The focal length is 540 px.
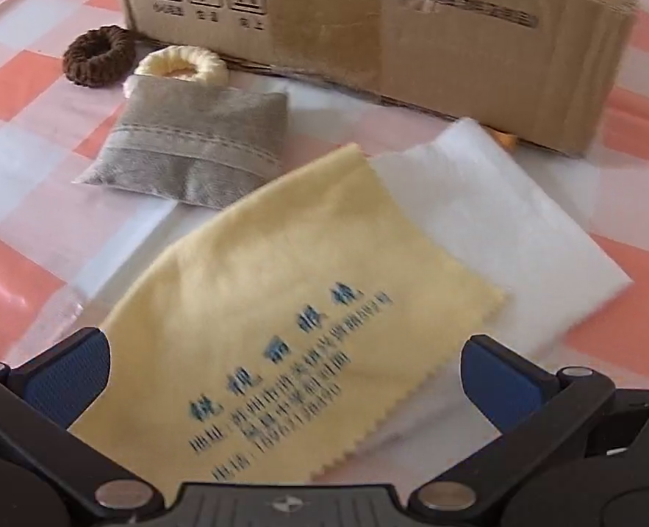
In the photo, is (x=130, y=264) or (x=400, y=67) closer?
(x=130, y=264)

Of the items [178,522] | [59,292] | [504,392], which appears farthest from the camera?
[59,292]

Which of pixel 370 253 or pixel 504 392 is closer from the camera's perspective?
pixel 504 392

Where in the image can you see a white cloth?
(497, 206)

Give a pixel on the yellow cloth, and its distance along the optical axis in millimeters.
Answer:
(299, 279), 183 millimeters

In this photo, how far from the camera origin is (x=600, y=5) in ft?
0.534

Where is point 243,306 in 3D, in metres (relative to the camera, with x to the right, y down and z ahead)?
(-0.026, 0.014, 0.178)

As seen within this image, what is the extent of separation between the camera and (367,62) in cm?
23.0

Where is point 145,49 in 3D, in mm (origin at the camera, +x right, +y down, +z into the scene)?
(-100, -119, 280)

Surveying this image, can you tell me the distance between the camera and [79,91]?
0.263 metres

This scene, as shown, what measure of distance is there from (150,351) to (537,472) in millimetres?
136

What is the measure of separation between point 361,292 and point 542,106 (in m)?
0.111

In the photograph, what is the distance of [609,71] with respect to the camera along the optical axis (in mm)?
181

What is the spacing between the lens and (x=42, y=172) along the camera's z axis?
227 mm

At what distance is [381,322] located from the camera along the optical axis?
0.568 ft

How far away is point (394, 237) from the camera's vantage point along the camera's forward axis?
194 mm

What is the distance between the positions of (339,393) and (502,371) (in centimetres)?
5.7

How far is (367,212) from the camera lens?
19.7 centimetres

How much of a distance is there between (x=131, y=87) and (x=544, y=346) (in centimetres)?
19.8
